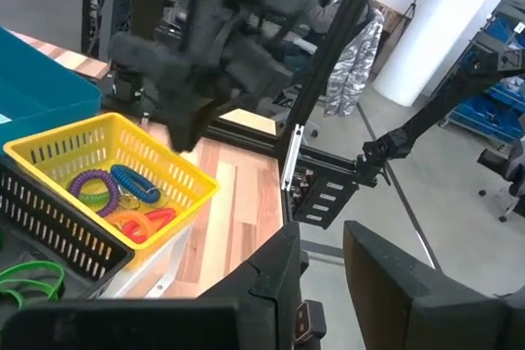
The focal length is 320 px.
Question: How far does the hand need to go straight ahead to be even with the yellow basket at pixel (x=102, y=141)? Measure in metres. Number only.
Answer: 0.239

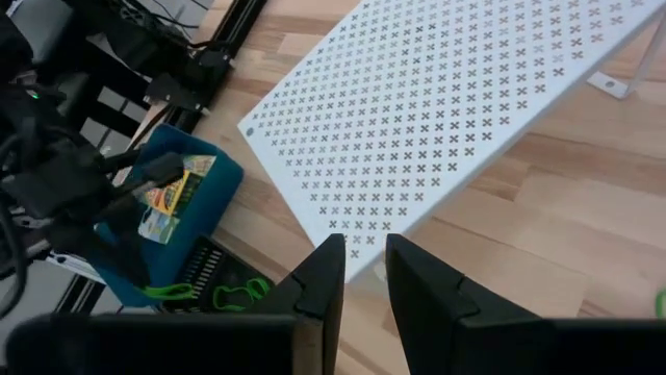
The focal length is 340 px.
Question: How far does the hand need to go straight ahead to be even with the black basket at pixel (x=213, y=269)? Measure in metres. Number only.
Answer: 0.313

